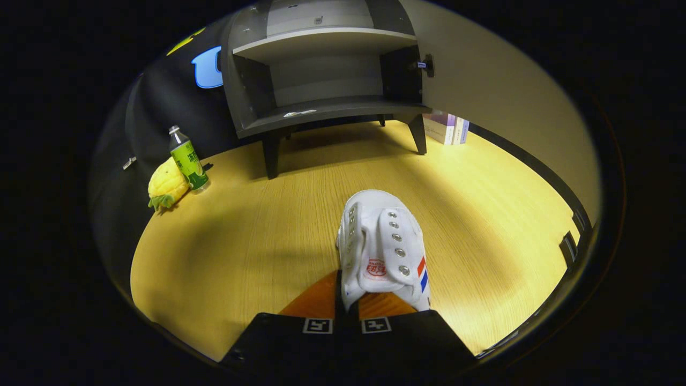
### distance from camera to point (x=364, y=120) (centimeters)? Just the number.
54.3

### distance from camera to point (x=447, y=220) (centimeters)? Just the number.
19.3

### distance from camera to point (x=469, y=211) (centimeters)? Just the number.
19.8

### distance from camera to point (x=302, y=88) (centimeters)? Just the number.
38.5

### distance from camera to point (x=266, y=148) (centimeters)? Just the number.
27.5

